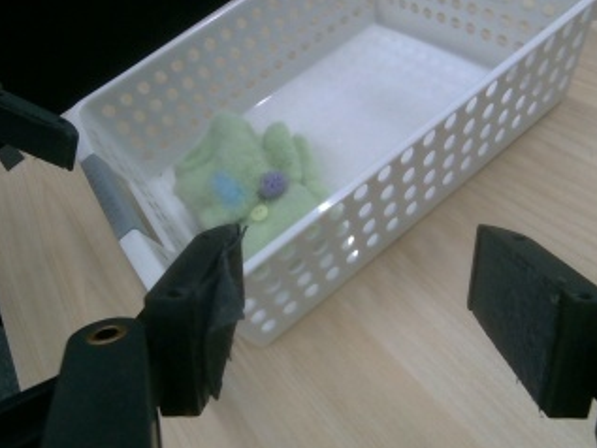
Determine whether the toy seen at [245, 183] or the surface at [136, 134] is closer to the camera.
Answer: The toy seen at [245, 183]
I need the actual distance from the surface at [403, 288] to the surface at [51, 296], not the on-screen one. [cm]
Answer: Around 26.3 centimetres
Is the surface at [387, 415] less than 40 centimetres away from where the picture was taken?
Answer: Yes
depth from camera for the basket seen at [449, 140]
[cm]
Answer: Around 21.3 centimetres
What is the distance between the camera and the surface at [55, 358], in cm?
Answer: Around 28.5 centimetres
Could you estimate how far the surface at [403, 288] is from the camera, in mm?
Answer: Around 233 millimetres
